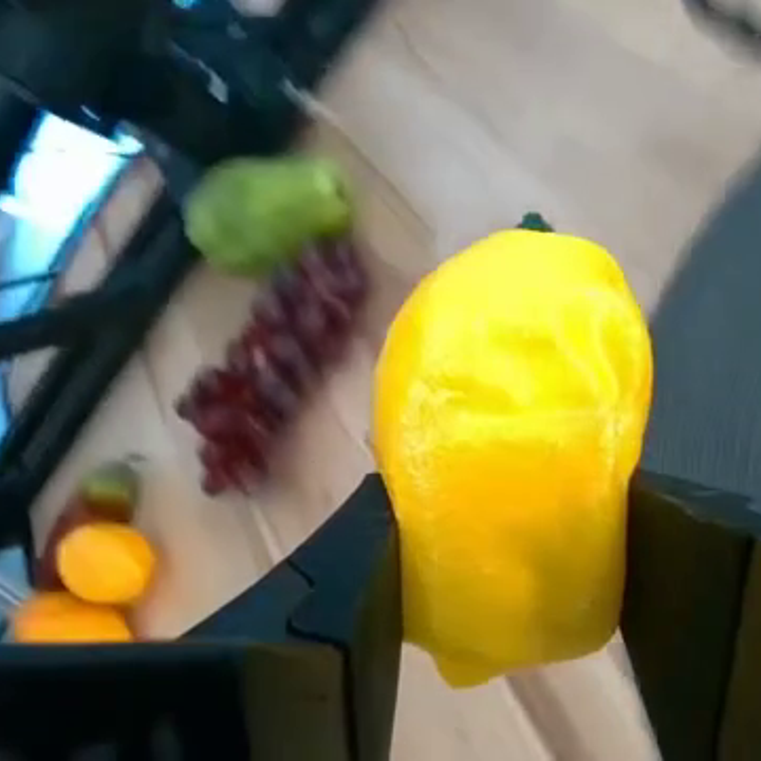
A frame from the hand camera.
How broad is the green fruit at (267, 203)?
approx. 6.3 centimetres

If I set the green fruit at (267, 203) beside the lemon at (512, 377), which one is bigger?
the green fruit

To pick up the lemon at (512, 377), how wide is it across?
approx. 3.5 centimetres

